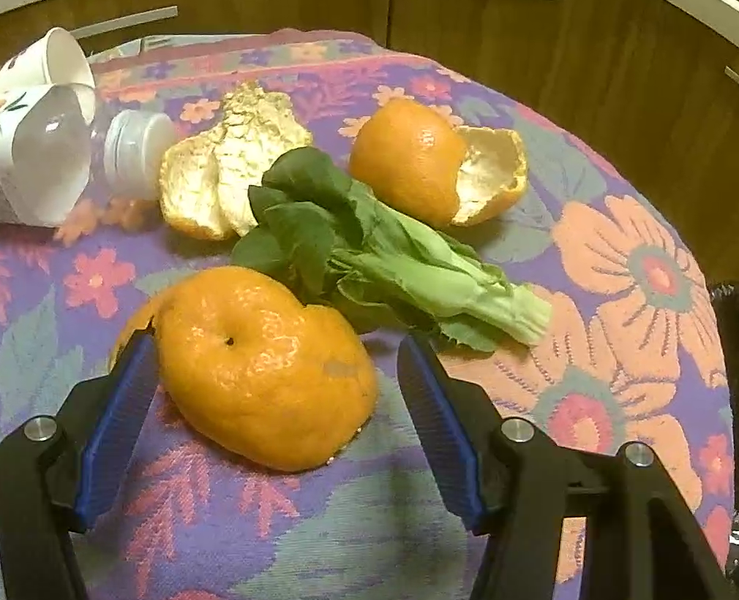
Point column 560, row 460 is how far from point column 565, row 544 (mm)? They're about 73 mm apart.
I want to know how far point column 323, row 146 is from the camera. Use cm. Estimated at 22.7 cm.
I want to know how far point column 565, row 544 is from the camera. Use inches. I'd say 4.8 in.
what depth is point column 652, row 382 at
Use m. It's about 0.158 m away.
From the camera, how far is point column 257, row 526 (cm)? Somewhere near 12.1 cm.
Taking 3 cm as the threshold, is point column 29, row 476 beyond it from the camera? Yes
